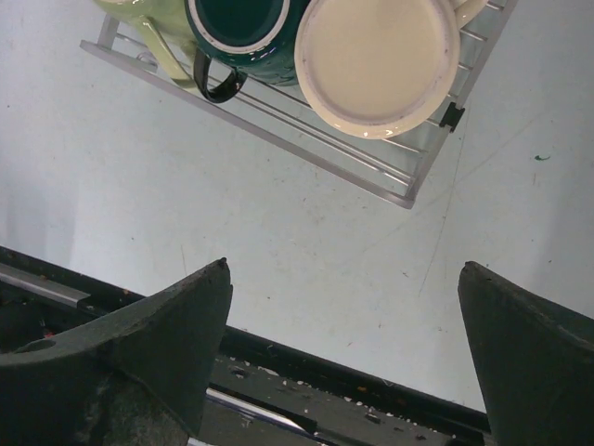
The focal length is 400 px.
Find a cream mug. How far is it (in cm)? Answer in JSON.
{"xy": [375, 45], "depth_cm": 24.0}
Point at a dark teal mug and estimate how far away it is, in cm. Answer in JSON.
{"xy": [244, 30], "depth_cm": 25.3}
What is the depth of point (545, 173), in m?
0.350
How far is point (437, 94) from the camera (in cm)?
23.8
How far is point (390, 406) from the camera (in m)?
0.419
